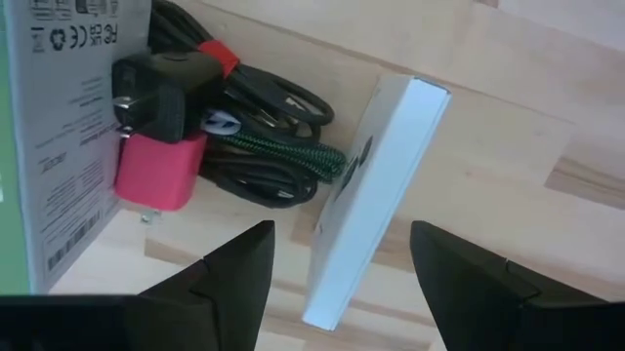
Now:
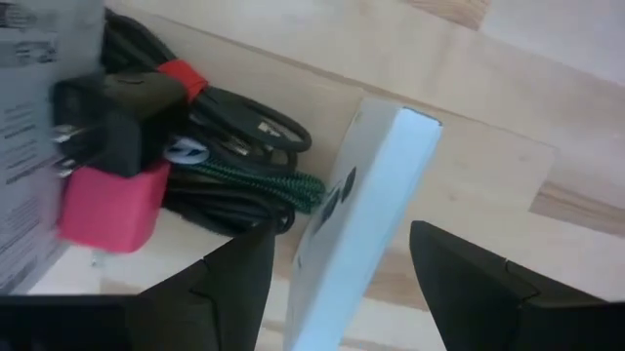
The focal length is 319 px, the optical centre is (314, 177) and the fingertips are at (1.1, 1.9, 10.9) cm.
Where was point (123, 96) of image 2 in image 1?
[171, 71]
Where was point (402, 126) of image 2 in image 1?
[413, 95]
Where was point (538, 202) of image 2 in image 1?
[553, 177]
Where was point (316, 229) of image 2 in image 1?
[336, 197]
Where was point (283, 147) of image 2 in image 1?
[307, 120]
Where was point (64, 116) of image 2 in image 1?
[122, 89]
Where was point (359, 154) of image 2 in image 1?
[375, 126]
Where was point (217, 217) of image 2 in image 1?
[248, 184]
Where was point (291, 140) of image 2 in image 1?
[314, 114]
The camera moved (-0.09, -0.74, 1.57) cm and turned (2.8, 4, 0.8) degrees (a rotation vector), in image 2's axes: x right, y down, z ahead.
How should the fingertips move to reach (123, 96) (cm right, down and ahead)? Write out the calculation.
Same point in image 1: (171, 71)
Lens distortion: small
With the camera's turn undone = (171, 71) rotated by (-2.8, -4, -0.8) degrees = (144, 87)
Shift in x = 144 − 123 = 21 px
Pixels from centre = 144 − 314 = -170 px
Depth = (focal length × move right − pixels from centre × move ahead) / shift = (319 × (-0.09) − (-170) × 1.57) / 21 = (-28.71 − (-266.9)) / 21 = 238.19 / 21 = 11.3 cm
Right of the camera = (x − centre x) × depth / focal length = (123 − 314) × 11.3 / 319 = -6.8 cm
Down from the camera = (y − centre y) × depth / focal length = (96 − 177) × 11.3 / 319 = -2.9 cm
Offset = (right, down, depth) − fingertips = (-6.8, -2.9, 11.3) − (1.1, 1.9, 10.9) = (-7.9, -4.8, 0.4) cm
Between the fingers? no
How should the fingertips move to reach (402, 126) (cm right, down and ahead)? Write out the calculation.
Same point in image 1: (413, 95)
Lens distortion: small
With the camera's turn undone = (413, 95) rotated by (-2.8, -4, -0.8) degrees = (387, 112)
Shift in x = 387 − 402 = -15 px
Pixels from centre = 387 − 314 = 73 px
Depth = (focal length × move right − pixels from centre × move ahead) / shift = (319 × (-0.09) − 73 × 1.57) / (-15) = (-28.71 − 114.61) / (-15) = -143.32 / (-15) = 9.6 cm
Right of the camera = (x − centre x) × depth / focal length = (402 − 314) × 9.6 / 319 = 2.6 cm
Down from the camera = (y − centre y) × depth / focal length = (126 − 177) × 9.6 / 319 = -1.5 cm
Offset = (right, down, depth) − fingertips = (2.6, -1.5, 9.6) − (1.1, 1.9, 10.9) = (1.5, -3.4, -1.3) cm
Between the fingers? no
